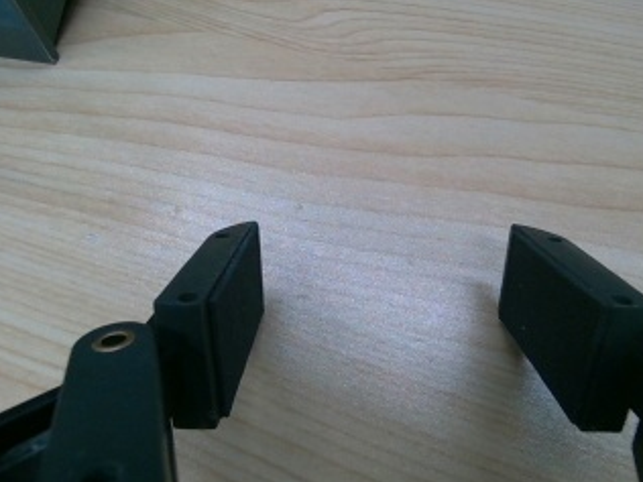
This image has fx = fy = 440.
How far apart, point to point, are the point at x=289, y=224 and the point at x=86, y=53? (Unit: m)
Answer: 0.101 m
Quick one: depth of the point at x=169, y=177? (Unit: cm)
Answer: 12.9 cm
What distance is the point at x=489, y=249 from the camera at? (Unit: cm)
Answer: 11.6 cm
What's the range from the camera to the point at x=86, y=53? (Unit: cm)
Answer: 15.7 cm
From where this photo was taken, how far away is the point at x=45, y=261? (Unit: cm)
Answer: 11.8 cm
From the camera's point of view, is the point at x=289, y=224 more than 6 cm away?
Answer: yes
